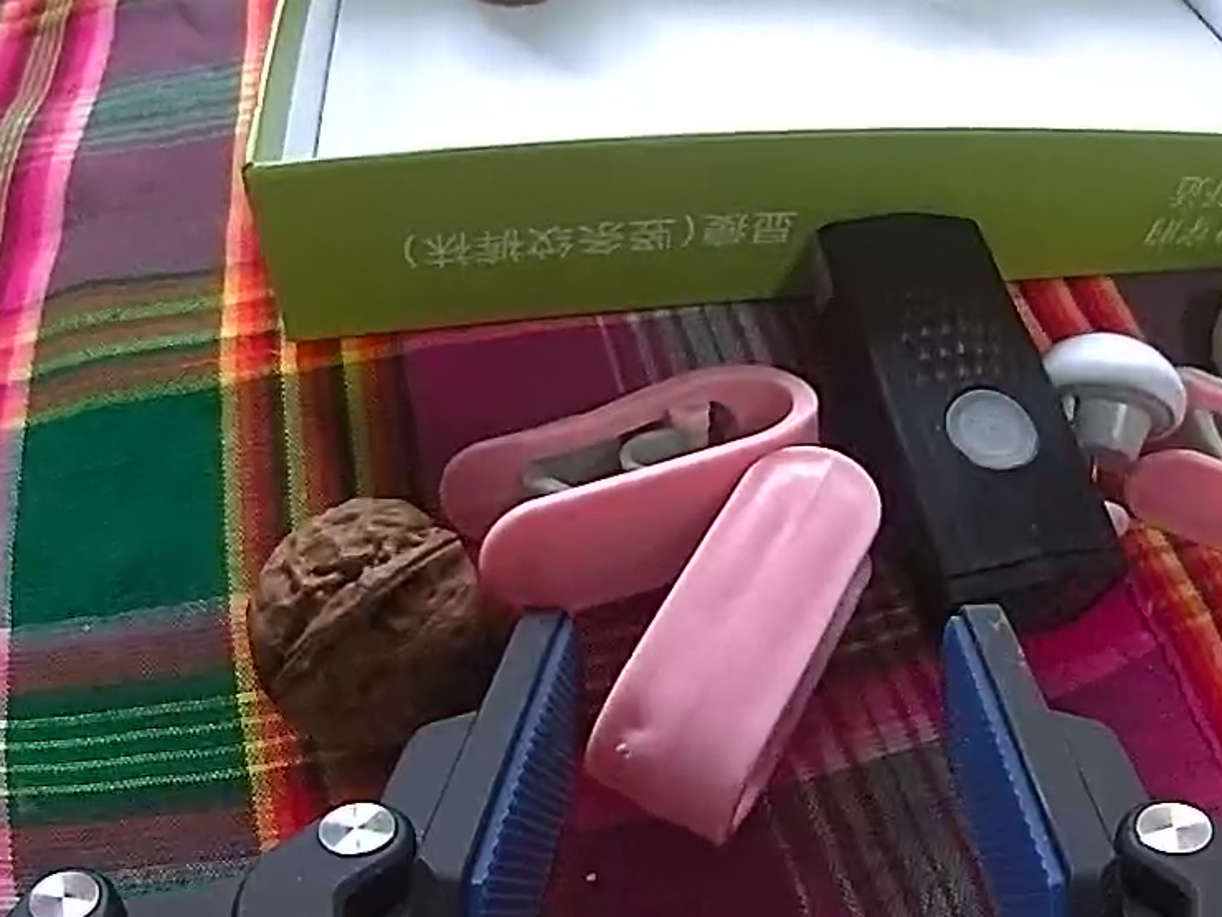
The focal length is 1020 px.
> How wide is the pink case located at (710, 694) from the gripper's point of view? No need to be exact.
~0.02 meters
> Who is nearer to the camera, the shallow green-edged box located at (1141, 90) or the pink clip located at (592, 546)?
the pink clip
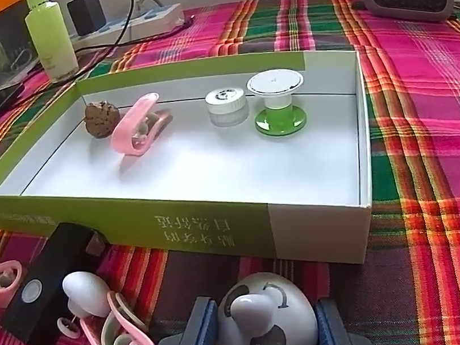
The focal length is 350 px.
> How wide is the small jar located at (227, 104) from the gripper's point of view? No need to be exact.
~0.03 meters
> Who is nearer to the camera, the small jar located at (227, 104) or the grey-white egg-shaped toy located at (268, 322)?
the grey-white egg-shaped toy
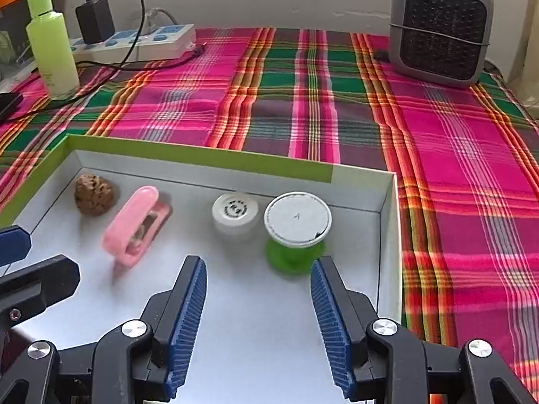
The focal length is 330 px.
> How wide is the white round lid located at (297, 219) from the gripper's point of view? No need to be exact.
~0.03 meters
